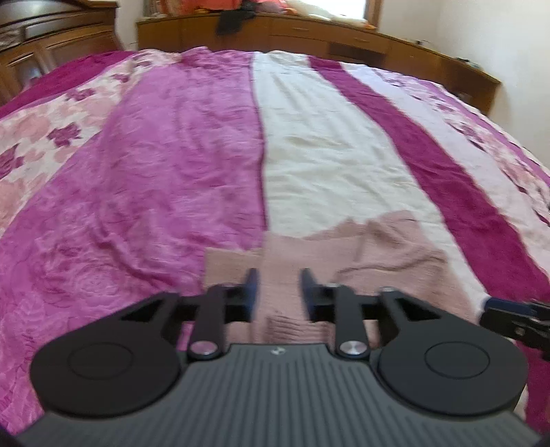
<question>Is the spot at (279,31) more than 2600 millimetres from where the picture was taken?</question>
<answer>No</answer>
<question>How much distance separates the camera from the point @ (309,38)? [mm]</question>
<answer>The camera is 1865 millimetres from the point @ (309,38).</answer>
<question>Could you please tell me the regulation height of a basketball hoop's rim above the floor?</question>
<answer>10 feet (about 3.05 metres)</answer>
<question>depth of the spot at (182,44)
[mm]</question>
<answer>Roughly 1733 millimetres from the viewpoint.</answer>
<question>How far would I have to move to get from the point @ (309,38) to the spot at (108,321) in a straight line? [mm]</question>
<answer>I'd say 2406 millimetres.</answer>
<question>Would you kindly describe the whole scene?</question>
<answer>A dark gripper reaches in from the bottom of the view, over a crumpled pinkish-beige cloth. The cloth lies on fabric with broad purple and white stripes and floral areas. Brown wooden furniture or framing stands along the far edge.</answer>
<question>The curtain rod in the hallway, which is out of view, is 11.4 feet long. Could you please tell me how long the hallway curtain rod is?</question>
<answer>11.4 feet</answer>
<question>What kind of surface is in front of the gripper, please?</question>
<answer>It is a surface covered in fabric with purple, white and floral areas, which looks like a bed.</answer>
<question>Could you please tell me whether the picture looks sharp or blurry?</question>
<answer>The picture looks rather soft and blurry, with little fine detail.</answer>
